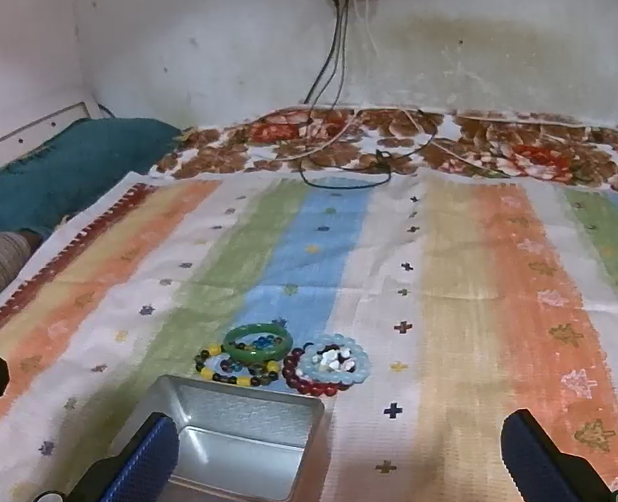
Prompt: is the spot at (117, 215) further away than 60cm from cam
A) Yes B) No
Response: A) Yes

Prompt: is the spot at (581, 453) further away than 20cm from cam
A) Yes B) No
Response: A) Yes

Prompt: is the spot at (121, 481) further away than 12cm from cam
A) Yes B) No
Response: B) No

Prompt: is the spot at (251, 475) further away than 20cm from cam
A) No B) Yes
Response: B) Yes

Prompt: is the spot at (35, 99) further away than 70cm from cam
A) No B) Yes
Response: B) Yes

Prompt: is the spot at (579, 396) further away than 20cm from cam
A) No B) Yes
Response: B) Yes

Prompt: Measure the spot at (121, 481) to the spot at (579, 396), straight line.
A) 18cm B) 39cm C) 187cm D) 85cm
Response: B) 39cm

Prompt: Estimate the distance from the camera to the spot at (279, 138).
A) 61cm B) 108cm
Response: B) 108cm

